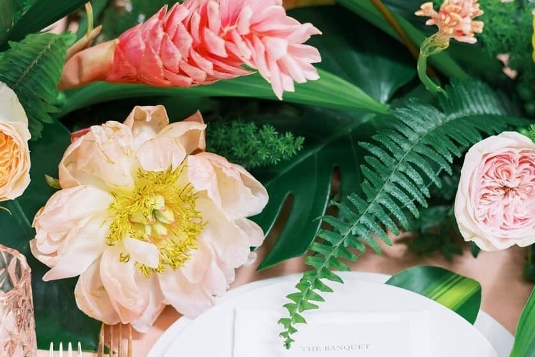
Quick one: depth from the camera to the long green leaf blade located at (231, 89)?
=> approx. 96.0 centimeters
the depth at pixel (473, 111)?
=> approx. 100.2 centimeters
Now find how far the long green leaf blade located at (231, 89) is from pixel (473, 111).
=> approx. 18.6 centimeters
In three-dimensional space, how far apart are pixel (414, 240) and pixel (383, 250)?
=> approx. 2.5 centimeters
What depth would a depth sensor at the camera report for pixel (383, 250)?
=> approx. 102.1 centimeters
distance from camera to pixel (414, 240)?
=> approx. 101.8 centimeters
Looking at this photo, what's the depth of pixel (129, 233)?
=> approx. 91.8 centimeters
